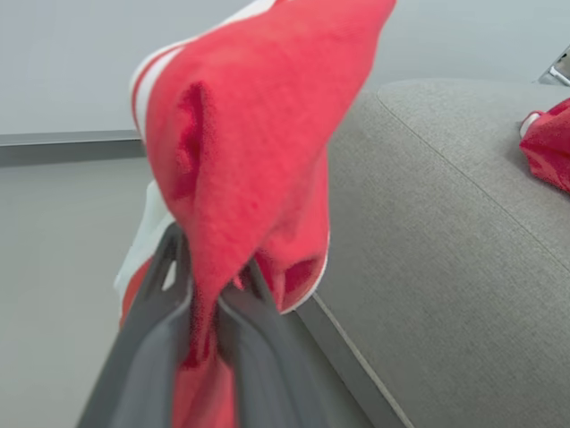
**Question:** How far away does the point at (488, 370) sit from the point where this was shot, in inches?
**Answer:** 16.7 inches

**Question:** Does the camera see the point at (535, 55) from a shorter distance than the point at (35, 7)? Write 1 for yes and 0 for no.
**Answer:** 0

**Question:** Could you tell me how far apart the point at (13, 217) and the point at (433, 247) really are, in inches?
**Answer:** 20.3 inches

